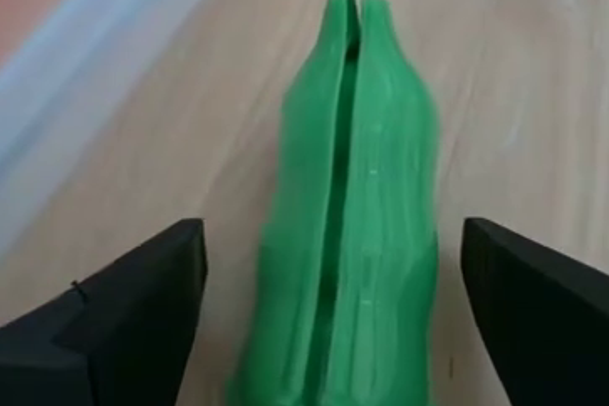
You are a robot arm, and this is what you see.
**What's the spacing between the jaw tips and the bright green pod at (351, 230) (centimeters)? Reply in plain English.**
My estimate: 3.4 centimetres.

